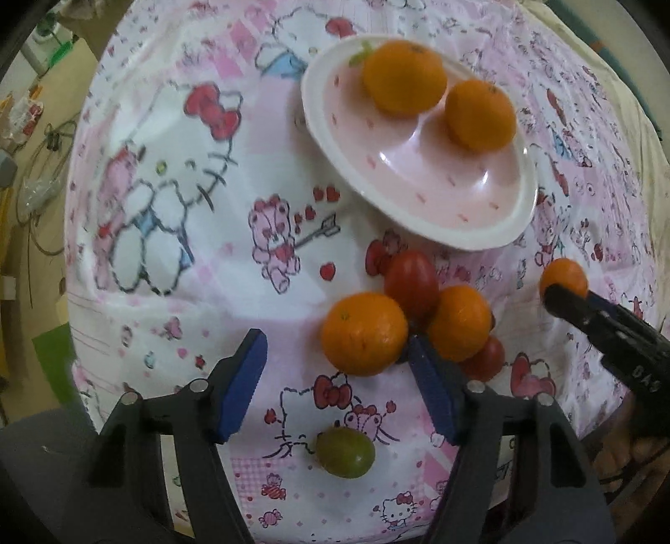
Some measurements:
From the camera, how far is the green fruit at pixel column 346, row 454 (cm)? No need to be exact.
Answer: 11cm
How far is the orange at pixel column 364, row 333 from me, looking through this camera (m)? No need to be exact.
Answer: 0.11m
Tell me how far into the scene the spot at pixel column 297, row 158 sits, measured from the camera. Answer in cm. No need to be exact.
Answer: 14cm
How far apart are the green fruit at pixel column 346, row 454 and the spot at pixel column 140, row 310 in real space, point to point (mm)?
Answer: 128mm
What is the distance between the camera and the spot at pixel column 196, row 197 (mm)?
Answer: 120mm
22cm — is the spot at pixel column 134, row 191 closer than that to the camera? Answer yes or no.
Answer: yes
